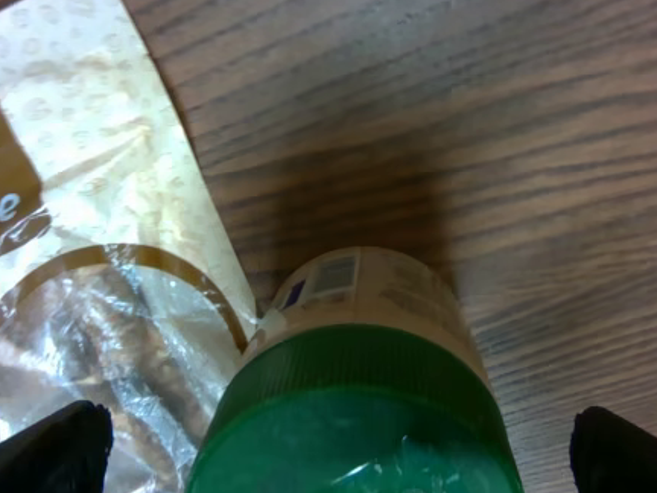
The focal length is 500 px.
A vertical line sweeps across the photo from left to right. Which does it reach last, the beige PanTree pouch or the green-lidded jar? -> the green-lidded jar
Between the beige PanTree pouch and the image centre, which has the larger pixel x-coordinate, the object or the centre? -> the centre
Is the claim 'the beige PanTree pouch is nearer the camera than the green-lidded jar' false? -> yes
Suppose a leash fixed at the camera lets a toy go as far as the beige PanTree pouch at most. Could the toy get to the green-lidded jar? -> yes
